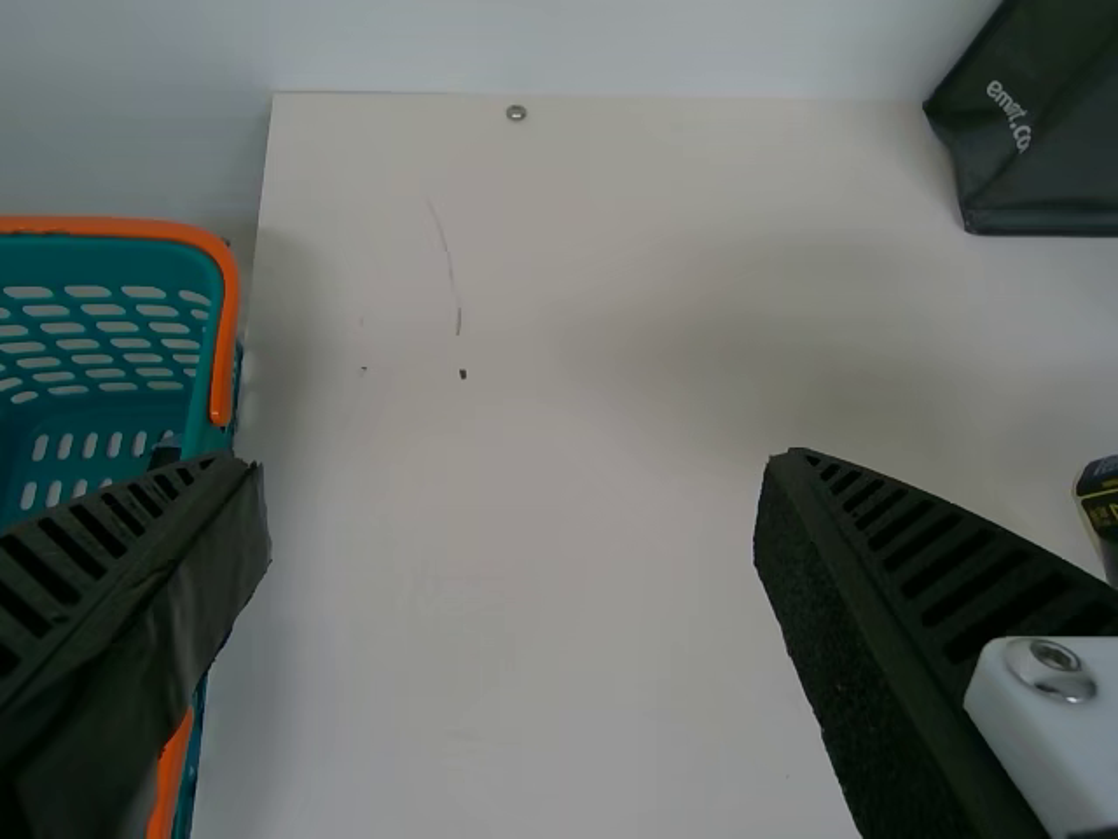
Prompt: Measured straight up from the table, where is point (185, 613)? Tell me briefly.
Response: Measured up from the table, point (185, 613) is at 278 mm.

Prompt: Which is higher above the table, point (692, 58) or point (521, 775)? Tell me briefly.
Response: Of point (692, 58) and point (521, 775), point (692, 58) is higher.

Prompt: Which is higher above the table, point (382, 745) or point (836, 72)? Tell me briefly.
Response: The one that's higher is point (836, 72).

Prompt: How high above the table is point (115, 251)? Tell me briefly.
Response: Measured up from the table, point (115, 251) is at 35 mm.

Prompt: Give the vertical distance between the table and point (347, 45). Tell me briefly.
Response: Point (347, 45) is 41 mm above the table.

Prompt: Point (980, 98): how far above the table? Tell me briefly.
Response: Point (980, 98) is 52 mm above the table.

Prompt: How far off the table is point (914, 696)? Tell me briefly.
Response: Measured up from the table, point (914, 696) is at 299 mm.

